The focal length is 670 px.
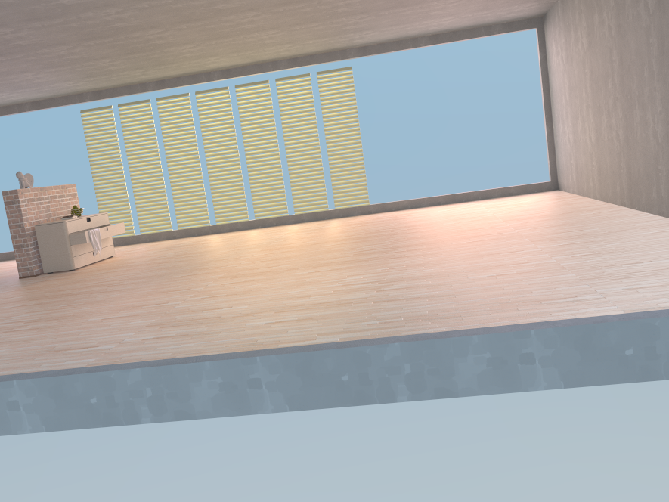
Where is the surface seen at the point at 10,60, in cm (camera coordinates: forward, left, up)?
(743, 362, 213)

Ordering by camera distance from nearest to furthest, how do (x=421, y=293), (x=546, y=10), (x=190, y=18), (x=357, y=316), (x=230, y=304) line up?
(x=357, y=316) → (x=421, y=293) → (x=230, y=304) → (x=190, y=18) → (x=546, y=10)

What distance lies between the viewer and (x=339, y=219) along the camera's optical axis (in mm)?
10051

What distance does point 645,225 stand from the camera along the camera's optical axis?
5484mm

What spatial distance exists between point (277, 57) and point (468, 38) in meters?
2.77

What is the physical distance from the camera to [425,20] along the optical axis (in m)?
8.66

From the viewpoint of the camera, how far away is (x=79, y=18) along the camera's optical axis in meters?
6.14

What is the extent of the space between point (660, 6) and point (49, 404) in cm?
524

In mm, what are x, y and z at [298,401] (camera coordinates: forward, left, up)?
(2641, 144, -596)

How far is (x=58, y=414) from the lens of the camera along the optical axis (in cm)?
277

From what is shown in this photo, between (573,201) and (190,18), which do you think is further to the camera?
(573,201)

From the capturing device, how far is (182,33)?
737 centimetres

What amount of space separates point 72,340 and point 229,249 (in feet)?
13.0

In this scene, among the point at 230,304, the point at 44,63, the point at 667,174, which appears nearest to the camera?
the point at 230,304

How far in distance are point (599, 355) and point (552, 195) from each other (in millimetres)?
7097

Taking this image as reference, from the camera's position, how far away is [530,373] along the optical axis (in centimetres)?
252

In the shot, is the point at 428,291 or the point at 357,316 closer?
the point at 357,316

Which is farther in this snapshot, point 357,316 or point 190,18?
point 190,18

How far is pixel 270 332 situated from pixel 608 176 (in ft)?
16.8

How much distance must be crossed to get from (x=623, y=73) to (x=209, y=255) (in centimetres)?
467

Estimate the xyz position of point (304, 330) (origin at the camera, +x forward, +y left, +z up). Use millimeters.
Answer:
(3524, 160, -421)

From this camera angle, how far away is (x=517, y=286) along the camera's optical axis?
12.7 feet

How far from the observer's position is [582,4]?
24.7 feet
